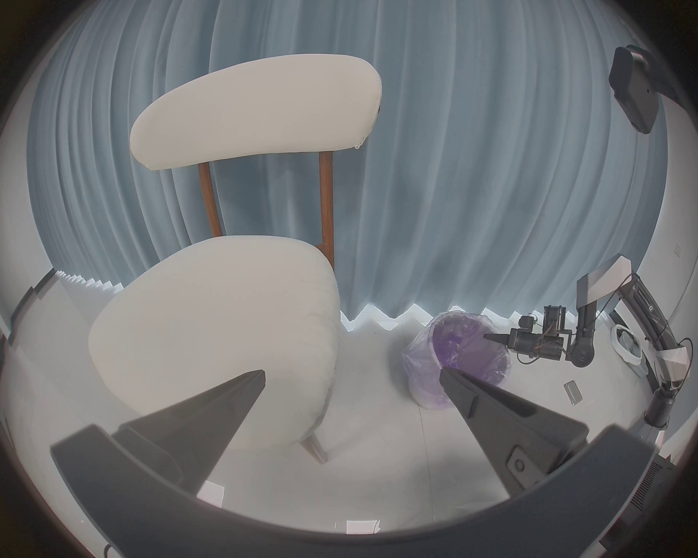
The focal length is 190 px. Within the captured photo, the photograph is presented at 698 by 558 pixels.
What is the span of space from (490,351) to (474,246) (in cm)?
36.6

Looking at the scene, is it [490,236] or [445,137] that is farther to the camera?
[490,236]

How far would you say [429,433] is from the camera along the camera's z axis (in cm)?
47.8

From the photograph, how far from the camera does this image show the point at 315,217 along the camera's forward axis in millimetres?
563

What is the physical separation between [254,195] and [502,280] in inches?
40.15

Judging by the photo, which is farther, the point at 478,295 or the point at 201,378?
the point at 478,295

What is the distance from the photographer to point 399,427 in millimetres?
501

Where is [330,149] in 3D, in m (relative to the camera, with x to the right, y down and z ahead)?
(-0.031, -0.218, 0.277)

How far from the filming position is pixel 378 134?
0.419 metres

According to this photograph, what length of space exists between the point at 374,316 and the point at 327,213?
55.1 centimetres

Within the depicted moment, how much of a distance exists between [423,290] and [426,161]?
0.543 m

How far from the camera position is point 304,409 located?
0.140 metres

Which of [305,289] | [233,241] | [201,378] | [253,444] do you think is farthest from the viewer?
[233,241]

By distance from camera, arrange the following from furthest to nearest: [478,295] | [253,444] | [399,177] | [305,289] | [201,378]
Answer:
1. [478,295]
2. [399,177]
3. [305,289]
4. [201,378]
5. [253,444]

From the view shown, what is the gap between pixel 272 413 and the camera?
0.132 m

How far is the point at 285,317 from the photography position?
0.222 m

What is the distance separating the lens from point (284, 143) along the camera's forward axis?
281mm

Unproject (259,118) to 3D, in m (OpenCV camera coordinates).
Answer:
(-0.155, -0.278, 0.244)

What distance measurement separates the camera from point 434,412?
53.4 cm

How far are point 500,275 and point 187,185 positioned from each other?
1.215 m

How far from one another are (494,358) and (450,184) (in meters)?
0.534

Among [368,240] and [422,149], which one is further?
[368,240]

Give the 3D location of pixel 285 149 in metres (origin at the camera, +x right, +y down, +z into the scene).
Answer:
(-0.116, -0.239, 0.293)
